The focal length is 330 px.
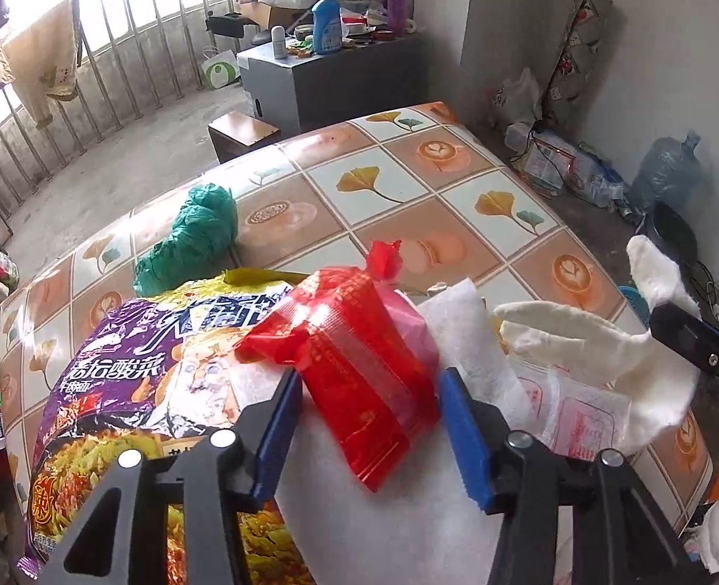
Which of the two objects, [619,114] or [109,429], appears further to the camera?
[619,114]

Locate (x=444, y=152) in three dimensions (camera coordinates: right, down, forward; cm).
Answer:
(9.5, -15.8, 33.9)

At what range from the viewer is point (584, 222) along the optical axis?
931 mm

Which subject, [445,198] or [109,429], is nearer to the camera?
[109,429]

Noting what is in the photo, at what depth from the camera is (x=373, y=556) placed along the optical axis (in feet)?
0.281

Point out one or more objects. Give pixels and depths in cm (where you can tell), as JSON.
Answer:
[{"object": "glove", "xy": [595, 344]}, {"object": "red snack wrapper", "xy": [361, 366], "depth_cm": 10.8}, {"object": "large purple noodle bag", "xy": [142, 366], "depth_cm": 13.6}, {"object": "tiled table", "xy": [420, 195], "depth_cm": 30.1}, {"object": "white sheet", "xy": [382, 535], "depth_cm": 9.1}, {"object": "crumpled green plastic bag", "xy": [190, 238], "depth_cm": 22.4}]

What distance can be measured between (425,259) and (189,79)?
2.144 meters

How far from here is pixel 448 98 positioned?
1.074 meters

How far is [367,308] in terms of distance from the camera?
11.9cm

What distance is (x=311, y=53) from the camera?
2.444ft

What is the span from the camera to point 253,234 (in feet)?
0.919

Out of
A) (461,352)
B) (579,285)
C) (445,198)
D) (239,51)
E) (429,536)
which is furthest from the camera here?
(239,51)

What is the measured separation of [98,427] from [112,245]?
261 mm

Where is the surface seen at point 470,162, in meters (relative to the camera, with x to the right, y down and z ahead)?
(0.122, -0.144, 0.329)

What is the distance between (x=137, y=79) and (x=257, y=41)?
0.945m

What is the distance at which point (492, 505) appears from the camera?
0.194 ft

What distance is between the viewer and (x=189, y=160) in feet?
3.779

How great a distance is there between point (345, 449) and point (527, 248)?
0.800 feet
